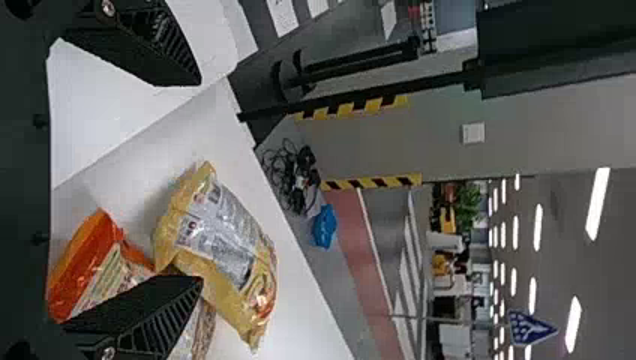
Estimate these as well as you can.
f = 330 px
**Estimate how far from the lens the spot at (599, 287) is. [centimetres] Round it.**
440 centimetres

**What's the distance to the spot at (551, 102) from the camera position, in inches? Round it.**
72 inches

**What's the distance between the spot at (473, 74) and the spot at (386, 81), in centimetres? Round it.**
109 centimetres

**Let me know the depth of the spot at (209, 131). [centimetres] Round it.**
49 centimetres

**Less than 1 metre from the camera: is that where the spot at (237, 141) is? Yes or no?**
yes

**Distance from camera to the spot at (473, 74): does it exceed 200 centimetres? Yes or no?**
no

